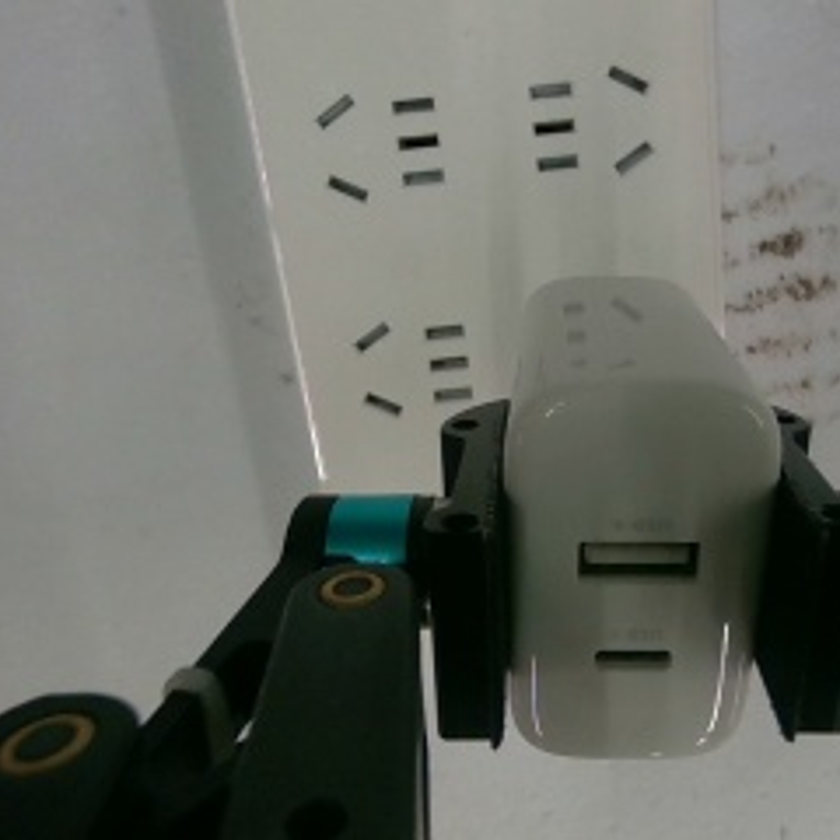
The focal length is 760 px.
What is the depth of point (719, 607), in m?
0.088
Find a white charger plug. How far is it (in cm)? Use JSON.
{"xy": [638, 442], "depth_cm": 8.2}
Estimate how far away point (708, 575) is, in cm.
8.7
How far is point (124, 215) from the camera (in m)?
0.166
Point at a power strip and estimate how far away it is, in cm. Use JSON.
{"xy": [484, 131], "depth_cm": 13.6}
